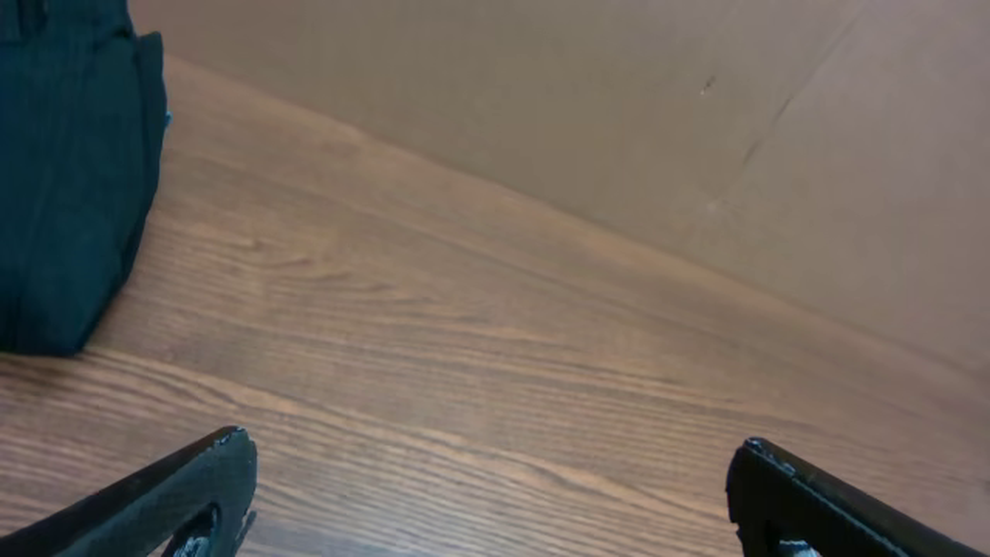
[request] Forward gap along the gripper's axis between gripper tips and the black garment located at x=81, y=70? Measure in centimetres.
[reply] 21.6
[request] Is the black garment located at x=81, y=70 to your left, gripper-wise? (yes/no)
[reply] Yes.
